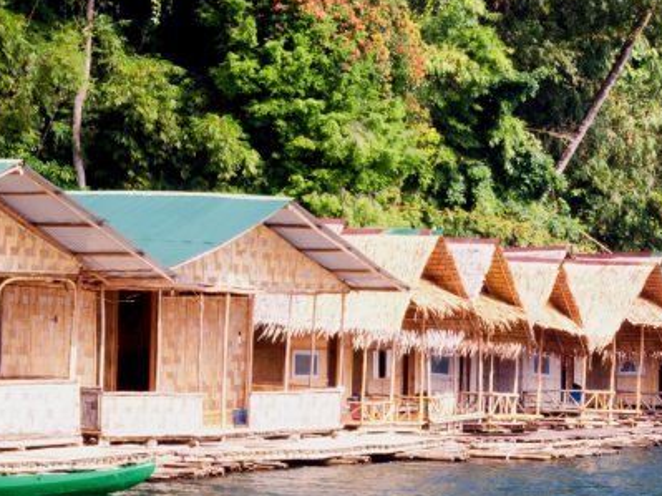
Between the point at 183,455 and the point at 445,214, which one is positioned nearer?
the point at 183,455

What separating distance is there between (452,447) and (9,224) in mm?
10920

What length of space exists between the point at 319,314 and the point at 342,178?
10.8 meters

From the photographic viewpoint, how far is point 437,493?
27962 mm

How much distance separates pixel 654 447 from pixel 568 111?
714 inches

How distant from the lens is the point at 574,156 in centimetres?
5693

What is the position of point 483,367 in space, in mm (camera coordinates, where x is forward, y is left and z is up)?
(41094, -3560, -2786)

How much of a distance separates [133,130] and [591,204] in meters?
20.6

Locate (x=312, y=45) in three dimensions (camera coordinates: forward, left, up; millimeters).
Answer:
(42152, 432, 4794)

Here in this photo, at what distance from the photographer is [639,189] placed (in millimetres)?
57694

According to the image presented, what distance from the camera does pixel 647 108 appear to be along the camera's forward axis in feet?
190

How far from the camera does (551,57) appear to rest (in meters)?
53.9

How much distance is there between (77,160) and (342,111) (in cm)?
675

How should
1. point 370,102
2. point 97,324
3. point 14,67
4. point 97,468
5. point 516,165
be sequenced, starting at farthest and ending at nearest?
point 516,165
point 370,102
point 14,67
point 97,324
point 97,468

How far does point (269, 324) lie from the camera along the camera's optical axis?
104 feet

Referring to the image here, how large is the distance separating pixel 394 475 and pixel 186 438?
385 centimetres

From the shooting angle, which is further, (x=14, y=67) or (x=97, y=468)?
(x=14, y=67)

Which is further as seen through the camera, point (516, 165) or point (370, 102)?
point (516, 165)

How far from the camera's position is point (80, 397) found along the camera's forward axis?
1091 inches

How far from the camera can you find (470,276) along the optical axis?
35.9m

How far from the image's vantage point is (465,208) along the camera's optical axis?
52210mm

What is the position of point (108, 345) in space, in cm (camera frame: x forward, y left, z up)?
(3064, 386, -170)

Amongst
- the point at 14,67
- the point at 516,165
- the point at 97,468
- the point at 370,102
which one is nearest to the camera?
the point at 97,468
